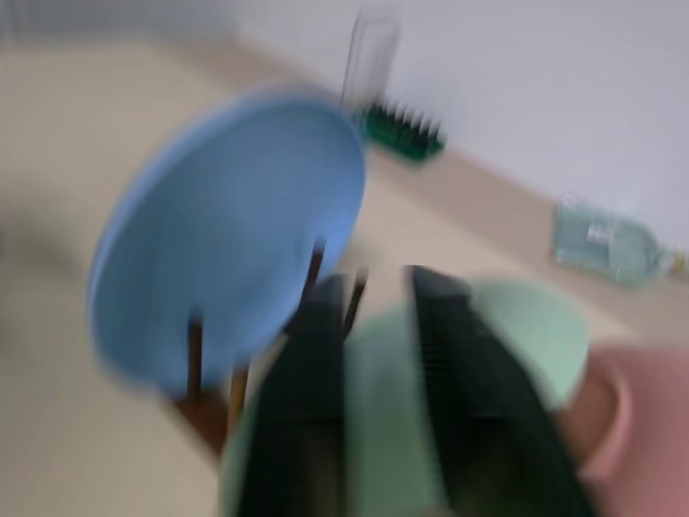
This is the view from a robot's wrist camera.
Of the point at (591, 421) and the point at (64, 329), the more distant from the viewpoint is the point at (64, 329).
The point at (402, 135) appears at a camera distance of 672 millimetres.
The distance of the point at (424, 232) from the point at (55, 407) is about 384 millimetres.
As far as I can tell, the point at (55, 407) is 271 millimetres from the camera.
The point at (492, 341) and the point at (15, 125) differ in depth, and the closer of them is the point at (492, 341).
The point at (424, 232) appears at a camera distance of 498 millimetres.
A string stretched from the point at (591, 421) to the point at (492, 341) would measure 127 millimetres.
The segment joining the point at (64, 329) and the point at (15, 125) has a length of 340 millimetres.
